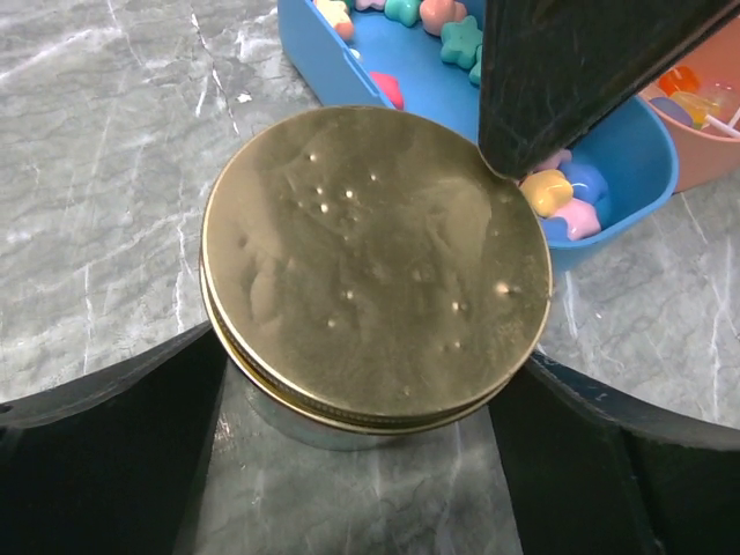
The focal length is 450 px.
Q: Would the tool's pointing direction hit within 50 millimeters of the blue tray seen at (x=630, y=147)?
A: no
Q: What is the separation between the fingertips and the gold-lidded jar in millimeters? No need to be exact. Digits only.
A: 54
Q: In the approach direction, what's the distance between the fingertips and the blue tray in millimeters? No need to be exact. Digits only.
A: 81
